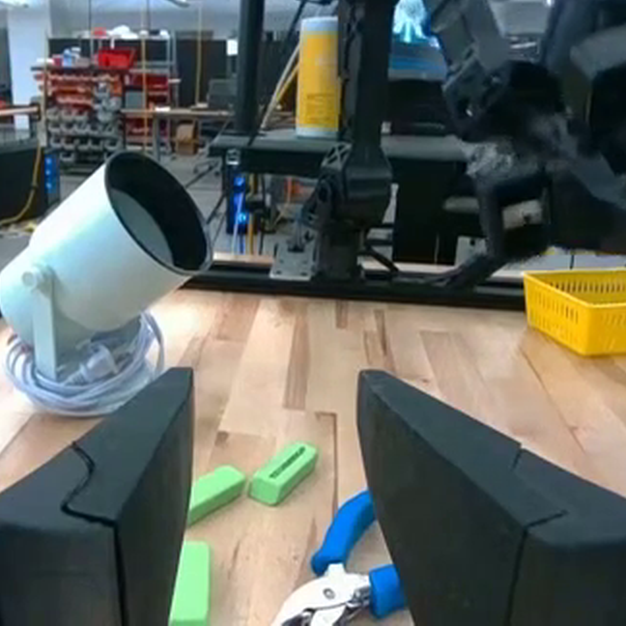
remaining TCP advance to the green eraser block at pixel (x=294, y=462) (millimeters)? Just the number.
169
to point at the green eraser block at pixel (x=294, y=462) how must the gripper move in left right and up down
(in millimeters)
27 right, 137 down
